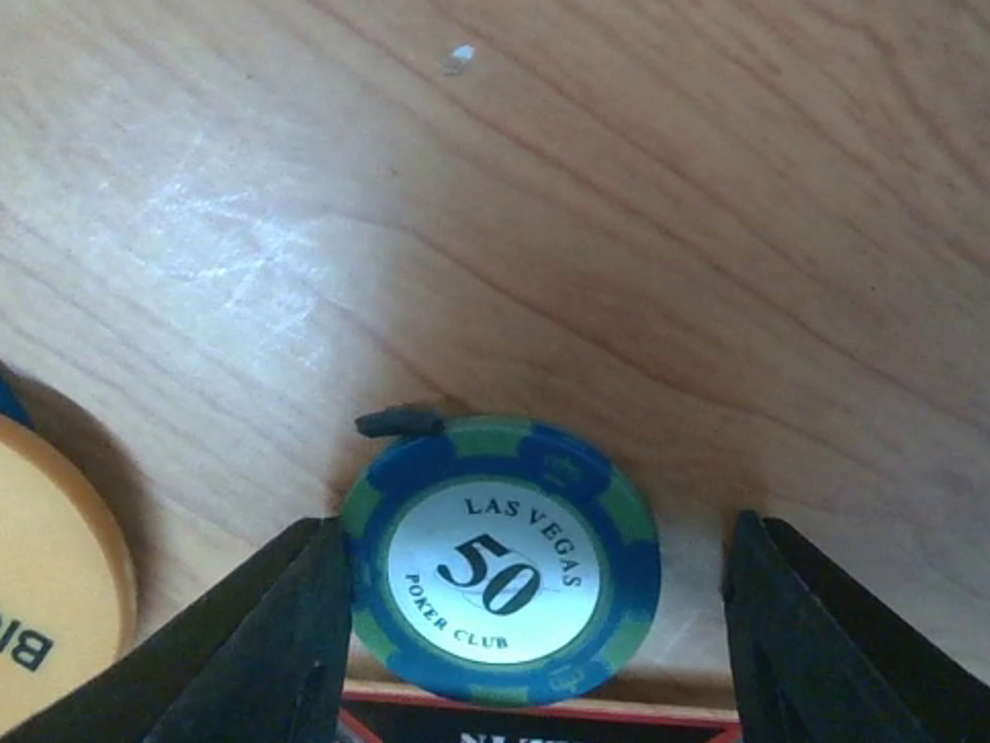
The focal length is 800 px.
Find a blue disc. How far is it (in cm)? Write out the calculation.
Position in the image: (502, 547)
Endpoints: (353, 578), (656, 544)
Size in the image = sqrt((656 - 353)^2 + (578 - 544)^2) = 305 px
Physical size ≈ 3.7 cm
Depth = focal length * physical size / size in the image = 800 * 3.7 / 305 = 9.7 cm
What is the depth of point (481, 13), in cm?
8.0
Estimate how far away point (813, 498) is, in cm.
9.3
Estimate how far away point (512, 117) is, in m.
0.083
